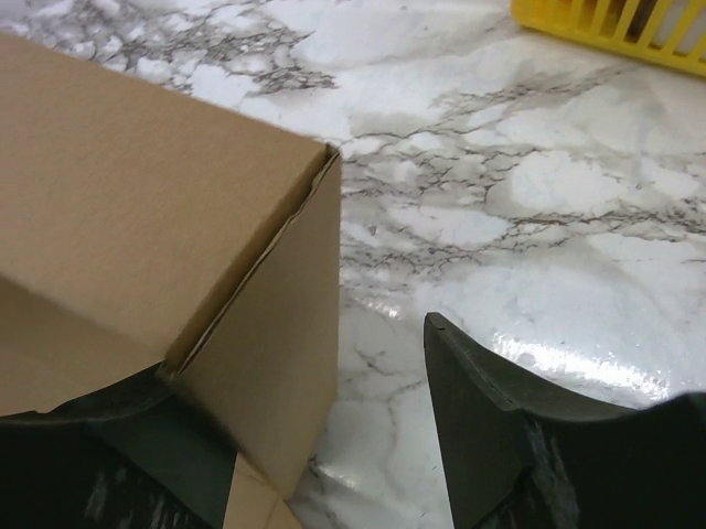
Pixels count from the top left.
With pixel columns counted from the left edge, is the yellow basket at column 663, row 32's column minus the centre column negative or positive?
positive

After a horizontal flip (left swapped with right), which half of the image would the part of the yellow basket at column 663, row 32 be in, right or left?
left

